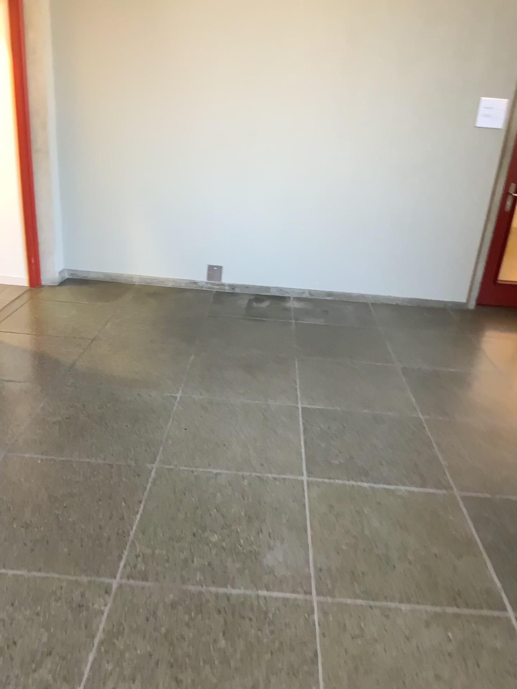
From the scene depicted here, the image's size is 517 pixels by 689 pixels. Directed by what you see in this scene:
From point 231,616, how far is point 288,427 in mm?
1235

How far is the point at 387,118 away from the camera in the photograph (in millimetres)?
4508

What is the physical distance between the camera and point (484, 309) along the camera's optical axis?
4910 millimetres

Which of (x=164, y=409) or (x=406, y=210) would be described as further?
(x=406, y=210)

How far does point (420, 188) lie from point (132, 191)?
2.39m

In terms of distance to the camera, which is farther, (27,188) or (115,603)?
(27,188)

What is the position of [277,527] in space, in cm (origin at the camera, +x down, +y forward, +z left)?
(77, 229, -8)

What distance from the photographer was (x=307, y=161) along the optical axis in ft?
15.3

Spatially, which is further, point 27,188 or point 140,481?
point 27,188

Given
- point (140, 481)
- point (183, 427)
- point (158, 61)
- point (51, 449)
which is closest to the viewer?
point (140, 481)

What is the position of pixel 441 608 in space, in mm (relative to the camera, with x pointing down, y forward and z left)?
(939, 1973, -637)

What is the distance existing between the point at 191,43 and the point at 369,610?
410 centimetres

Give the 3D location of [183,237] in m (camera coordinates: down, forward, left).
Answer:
(-0.86, 4.91, 0.64)

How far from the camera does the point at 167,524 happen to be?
88.7 inches

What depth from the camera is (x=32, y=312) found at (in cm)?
425

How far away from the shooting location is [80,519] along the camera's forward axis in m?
2.23

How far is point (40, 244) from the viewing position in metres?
4.70

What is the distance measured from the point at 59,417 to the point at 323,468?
53.3 inches

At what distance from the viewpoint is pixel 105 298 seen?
4613mm

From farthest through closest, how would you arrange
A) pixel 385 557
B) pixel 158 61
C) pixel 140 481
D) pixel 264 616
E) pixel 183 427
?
pixel 158 61, pixel 183 427, pixel 140 481, pixel 385 557, pixel 264 616

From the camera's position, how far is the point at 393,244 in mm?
4867

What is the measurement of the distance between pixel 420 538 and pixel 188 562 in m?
0.93

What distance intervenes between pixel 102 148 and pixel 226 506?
3.40 metres
